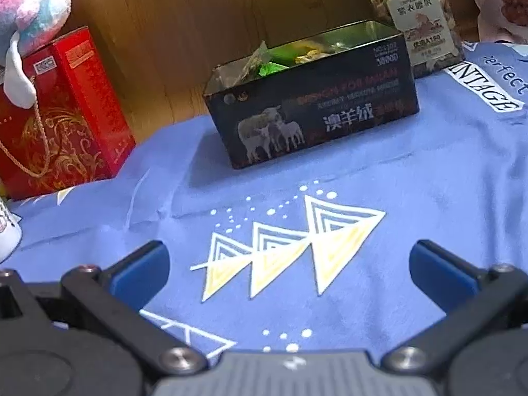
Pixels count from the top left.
I'm about to grab the dark tin box near 315,105. How wide is it? In cm, please.

20.2

Estimate the camera's range to the nut jar near 414,6. In cm, please.

42.3

Report the depth value at the dark tin box near 315,105. In cm, please.

37.1

